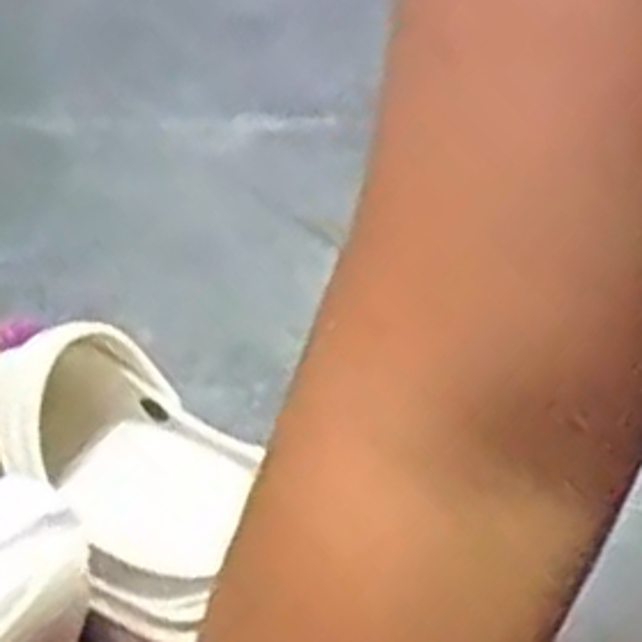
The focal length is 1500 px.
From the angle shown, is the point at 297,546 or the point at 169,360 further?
the point at 169,360

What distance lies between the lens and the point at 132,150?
941 millimetres

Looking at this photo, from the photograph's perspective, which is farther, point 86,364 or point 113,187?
point 113,187

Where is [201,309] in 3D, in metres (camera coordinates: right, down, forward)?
(-0.067, -0.006, 0.838)

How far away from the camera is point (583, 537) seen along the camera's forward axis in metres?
0.366

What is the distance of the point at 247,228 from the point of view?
0.878 meters

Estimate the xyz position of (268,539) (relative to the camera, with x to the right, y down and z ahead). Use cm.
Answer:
(-1.3, 5.0, 35.5)

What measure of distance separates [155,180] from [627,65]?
63.5cm

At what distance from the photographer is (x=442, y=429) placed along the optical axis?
34.2 cm

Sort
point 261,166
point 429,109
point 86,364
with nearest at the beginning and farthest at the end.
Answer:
point 429,109
point 86,364
point 261,166

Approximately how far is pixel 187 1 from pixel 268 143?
0.197m

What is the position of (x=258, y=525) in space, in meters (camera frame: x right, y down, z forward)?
(-0.015, 0.048, 0.361)

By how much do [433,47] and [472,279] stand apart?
0.052 meters

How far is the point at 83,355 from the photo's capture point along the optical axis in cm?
62.8

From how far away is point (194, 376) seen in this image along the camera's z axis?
810 millimetres

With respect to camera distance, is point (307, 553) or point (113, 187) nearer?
point (307, 553)

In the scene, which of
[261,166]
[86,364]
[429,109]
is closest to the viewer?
[429,109]

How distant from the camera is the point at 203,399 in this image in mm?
761

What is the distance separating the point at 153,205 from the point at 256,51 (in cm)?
15.5

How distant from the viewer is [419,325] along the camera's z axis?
1.104 ft

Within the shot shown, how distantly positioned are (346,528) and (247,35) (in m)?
0.700

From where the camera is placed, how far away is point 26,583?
535 mm

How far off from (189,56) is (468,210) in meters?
0.700
